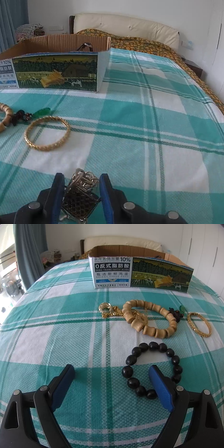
depth at the bed at 156,128: 23.9 cm
the pearl at 80,200 distance from viewpoint: 9.5 cm
camera depth of the spot at 179,77: 47.3 cm
the open cardboard box at 57,72 z distance from camera: 27.7 cm
camera range to the spot at 159,199: 13.9 cm
